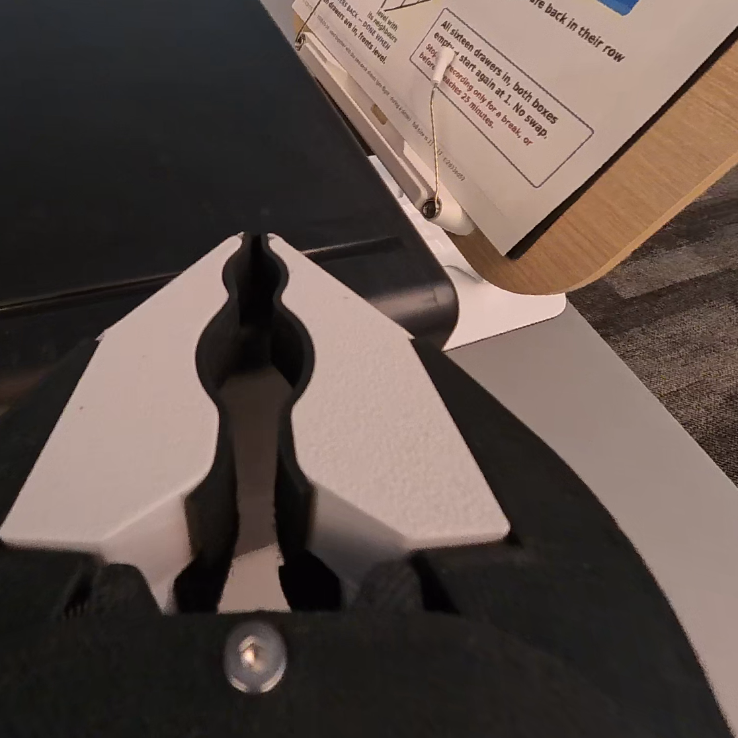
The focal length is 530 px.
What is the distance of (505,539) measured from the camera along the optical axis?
0.239 feet

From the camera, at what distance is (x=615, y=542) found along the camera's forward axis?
75mm

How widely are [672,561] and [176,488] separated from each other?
379 mm

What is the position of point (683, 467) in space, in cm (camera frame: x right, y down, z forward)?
(19.9, 5.9, 41.7)

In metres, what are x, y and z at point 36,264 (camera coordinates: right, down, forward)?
(-0.090, -0.028, 0.128)

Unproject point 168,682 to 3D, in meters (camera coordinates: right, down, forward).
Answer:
(-0.019, 0.028, 0.051)

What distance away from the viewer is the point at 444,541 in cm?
7.1

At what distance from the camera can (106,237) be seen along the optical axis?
0.452 ft

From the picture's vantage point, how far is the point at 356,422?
83 mm

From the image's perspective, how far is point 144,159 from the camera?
158 millimetres

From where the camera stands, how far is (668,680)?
0.211ft

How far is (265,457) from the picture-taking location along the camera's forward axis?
18.7cm

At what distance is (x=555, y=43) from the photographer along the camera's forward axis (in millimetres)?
253
